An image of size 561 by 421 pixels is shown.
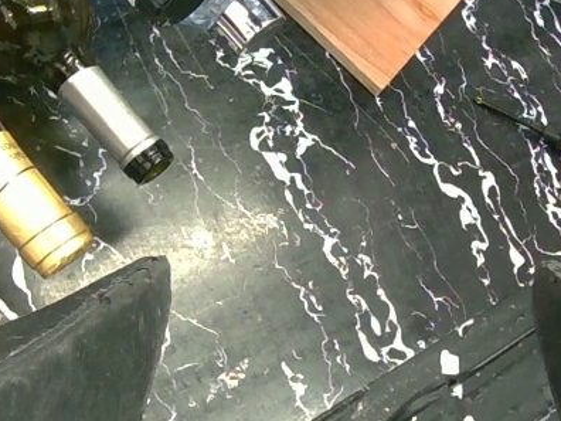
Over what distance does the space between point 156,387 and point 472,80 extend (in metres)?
0.410

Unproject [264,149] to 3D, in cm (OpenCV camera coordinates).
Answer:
(-1.1, -4.8, 48.9)

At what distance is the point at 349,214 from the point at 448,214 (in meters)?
0.099

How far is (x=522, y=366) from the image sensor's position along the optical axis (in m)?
0.509

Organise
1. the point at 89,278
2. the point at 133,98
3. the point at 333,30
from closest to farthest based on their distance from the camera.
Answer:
the point at 89,278 < the point at 133,98 < the point at 333,30

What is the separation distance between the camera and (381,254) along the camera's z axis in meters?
0.494

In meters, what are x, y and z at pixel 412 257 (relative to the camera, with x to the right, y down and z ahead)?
(0.112, 0.039, 0.503)

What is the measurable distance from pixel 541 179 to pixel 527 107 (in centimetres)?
8.1

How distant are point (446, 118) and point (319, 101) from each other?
0.131m

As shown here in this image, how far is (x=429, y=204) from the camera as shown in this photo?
527 millimetres

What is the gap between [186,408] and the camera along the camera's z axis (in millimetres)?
407

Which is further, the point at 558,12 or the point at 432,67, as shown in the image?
the point at 558,12

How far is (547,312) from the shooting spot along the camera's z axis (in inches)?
5.22

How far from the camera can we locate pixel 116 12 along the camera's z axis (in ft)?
1.587

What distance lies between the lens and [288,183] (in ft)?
1.595

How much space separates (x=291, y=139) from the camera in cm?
49.9

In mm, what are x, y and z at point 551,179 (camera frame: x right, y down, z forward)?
(275, -31, 590)

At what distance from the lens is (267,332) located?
0.441 metres

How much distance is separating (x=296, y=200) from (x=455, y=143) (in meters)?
0.177

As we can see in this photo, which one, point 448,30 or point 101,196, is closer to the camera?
point 101,196

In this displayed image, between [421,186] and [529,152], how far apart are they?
0.145 metres

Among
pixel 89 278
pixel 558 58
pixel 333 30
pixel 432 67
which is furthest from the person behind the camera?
pixel 558 58

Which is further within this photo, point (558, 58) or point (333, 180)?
point (558, 58)
